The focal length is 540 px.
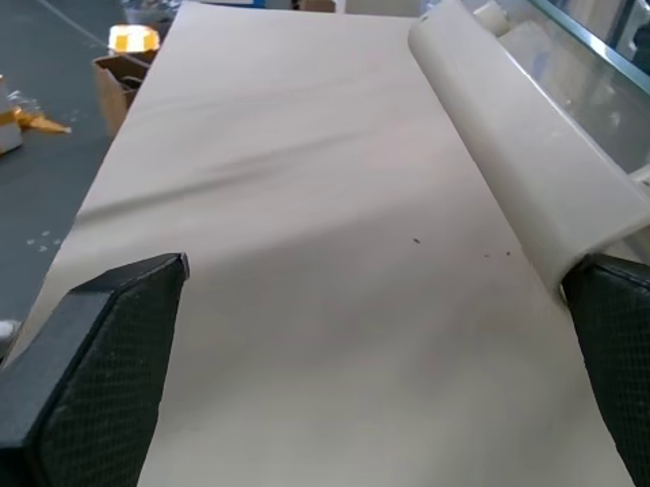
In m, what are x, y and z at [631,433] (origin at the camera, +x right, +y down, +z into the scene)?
(0.044, 0.027, 0.075)

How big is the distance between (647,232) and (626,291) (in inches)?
0.79

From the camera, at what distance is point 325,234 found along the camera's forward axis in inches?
11.10

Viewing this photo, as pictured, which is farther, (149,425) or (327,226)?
(327,226)

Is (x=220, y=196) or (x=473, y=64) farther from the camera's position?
(x=220, y=196)

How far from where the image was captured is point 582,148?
0.321 feet

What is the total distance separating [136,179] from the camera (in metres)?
0.31

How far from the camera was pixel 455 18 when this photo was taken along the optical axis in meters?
0.16

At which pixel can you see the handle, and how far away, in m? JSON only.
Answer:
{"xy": [520, 172], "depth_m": 0.104}

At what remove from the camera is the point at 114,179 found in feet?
1.02

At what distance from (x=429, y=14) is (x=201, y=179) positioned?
18.8cm

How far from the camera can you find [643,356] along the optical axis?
0.235ft

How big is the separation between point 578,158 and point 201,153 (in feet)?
0.91

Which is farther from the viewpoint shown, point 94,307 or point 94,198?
point 94,198

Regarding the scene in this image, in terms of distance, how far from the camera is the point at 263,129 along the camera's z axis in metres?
0.37

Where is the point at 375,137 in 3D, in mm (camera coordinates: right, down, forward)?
(35, -73, 365)

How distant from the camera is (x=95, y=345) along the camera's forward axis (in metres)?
0.07
